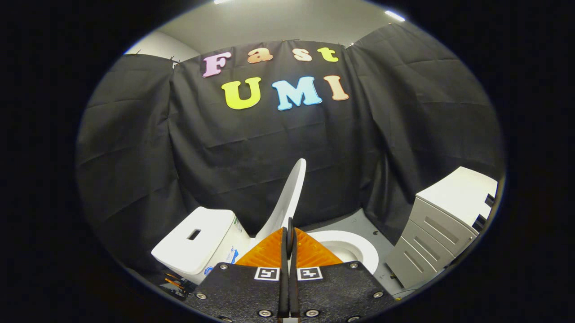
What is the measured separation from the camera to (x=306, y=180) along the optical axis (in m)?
1.107

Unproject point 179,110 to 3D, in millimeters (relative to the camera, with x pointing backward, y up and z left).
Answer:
(-839, 534, 908)

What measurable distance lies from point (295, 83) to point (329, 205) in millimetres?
1215

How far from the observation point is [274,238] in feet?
0.379

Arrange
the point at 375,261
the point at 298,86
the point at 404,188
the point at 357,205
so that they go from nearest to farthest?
the point at 375,261
the point at 404,188
the point at 298,86
the point at 357,205

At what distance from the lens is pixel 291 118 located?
41.75 inches

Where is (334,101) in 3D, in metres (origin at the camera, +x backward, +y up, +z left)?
(-1.093, 0.648, -0.359)

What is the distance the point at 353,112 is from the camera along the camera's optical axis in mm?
1129

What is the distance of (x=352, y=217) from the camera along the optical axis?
1114 millimetres

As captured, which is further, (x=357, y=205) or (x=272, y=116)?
(x=357, y=205)

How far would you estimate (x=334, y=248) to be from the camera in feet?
1.455

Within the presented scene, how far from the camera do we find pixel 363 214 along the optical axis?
1.123 m

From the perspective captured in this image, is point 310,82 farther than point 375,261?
Yes

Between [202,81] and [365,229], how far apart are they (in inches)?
75.56

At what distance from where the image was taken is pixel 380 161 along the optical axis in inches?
43.46

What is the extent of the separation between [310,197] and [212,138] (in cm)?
90.9

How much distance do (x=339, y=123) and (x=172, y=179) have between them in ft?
4.471
